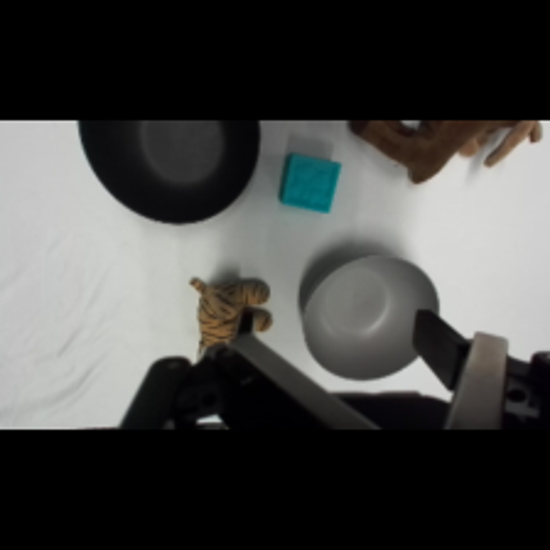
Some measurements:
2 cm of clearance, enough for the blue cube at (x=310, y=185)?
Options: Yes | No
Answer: No
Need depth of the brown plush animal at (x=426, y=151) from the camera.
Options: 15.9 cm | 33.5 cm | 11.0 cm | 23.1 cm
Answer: 33.5 cm
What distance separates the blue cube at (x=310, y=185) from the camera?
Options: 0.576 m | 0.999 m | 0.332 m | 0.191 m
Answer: 0.332 m
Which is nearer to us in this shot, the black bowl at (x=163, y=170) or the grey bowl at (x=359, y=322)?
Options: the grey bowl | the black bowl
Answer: the black bowl
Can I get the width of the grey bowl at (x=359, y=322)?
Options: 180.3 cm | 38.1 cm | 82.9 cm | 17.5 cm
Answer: 17.5 cm
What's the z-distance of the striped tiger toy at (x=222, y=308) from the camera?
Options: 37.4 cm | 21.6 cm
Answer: 37.4 cm
